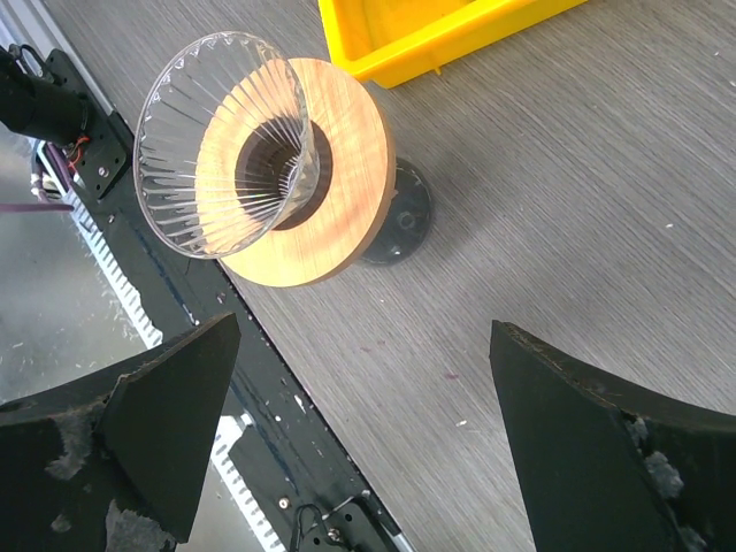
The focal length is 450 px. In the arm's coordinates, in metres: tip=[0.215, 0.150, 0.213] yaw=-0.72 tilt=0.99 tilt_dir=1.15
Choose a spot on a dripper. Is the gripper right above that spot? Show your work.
Dripper: pixel (217, 144)
Going straight down, the gripper lands at: (477, 314)
Error right in the picture ≈ -0.114 m
Error up in the picture ≈ 0.095 m
Picture right, in the arm's axes = (cos(yaw), sin(yaw)) = (cos(-0.72), sin(-0.72)) = (0.752, -0.659)
Picture up, in the arm's axes = (-sin(yaw), cos(yaw)) = (0.659, 0.752)
Move = error right × picture right + error up × picture up = -0.114 × (0.752, -0.659) + 0.095 × (0.659, 0.752) = (-0.023, 0.147) m
Goal = tip + move = (0.215, 0.150) + (-0.023, 0.147) = (0.192, 0.297) m
Length of the move = √((-0.023)² + 0.147²) = 0.149 m
Lined up (within 0.02 m)? 0.149 ≥ 0.02, so no
